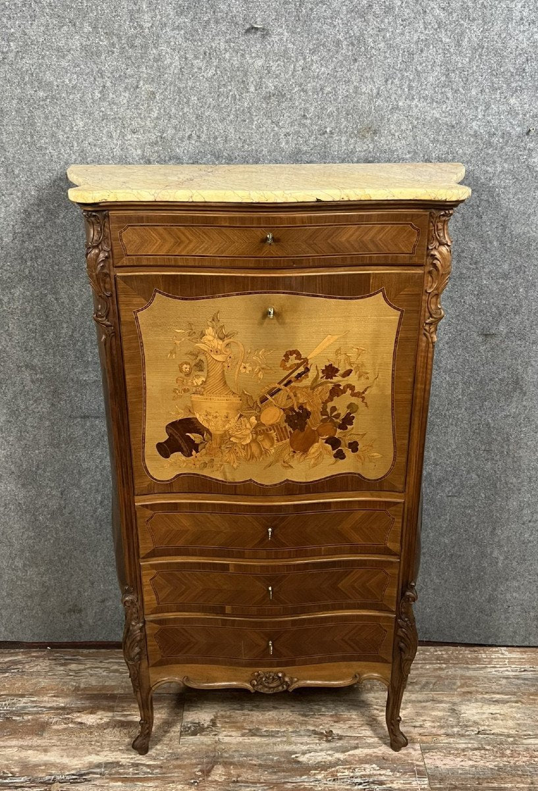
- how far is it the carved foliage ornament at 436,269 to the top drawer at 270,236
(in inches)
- 13.3 inches
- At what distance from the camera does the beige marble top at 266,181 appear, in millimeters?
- 2131 millimeters
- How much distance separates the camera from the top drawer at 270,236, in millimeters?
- 2064 millimeters
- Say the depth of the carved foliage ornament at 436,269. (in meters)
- 2.108 meters
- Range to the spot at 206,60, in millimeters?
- 2410 millimeters
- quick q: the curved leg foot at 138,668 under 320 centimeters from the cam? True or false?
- True
